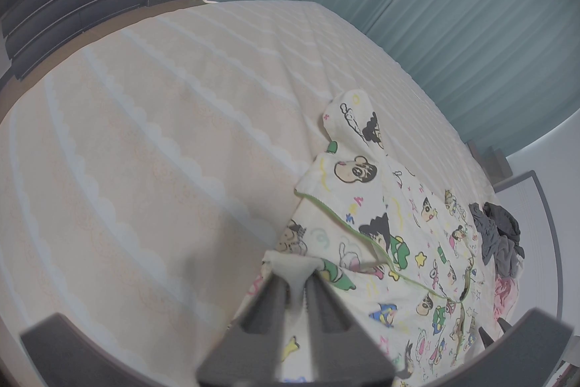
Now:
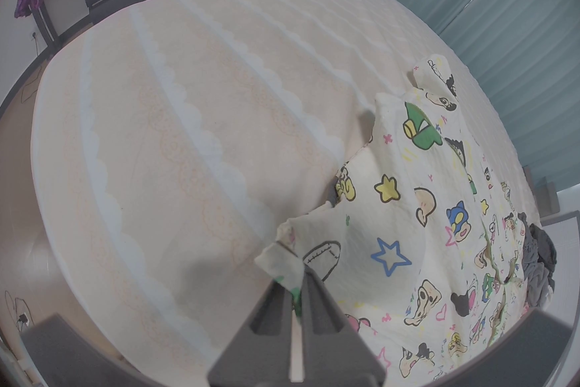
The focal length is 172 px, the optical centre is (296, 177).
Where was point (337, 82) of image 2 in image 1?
[206, 205]
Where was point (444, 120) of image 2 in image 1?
[359, 202]
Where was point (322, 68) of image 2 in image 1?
[186, 187]
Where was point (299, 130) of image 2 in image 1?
[169, 305]
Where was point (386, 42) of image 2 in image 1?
[291, 80]
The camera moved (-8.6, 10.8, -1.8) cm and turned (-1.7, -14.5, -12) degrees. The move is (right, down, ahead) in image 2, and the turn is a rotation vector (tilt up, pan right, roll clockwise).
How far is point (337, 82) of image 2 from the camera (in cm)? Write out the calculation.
Match in image 1: (206, 205)
Lens distortion: too large to triangulate
Depth by eye: about 16.6 cm
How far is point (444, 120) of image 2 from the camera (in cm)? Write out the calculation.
Match in image 1: (359, 202)
Lens distortion: too large to triangulate
Depth by eye: about 16.6 cm
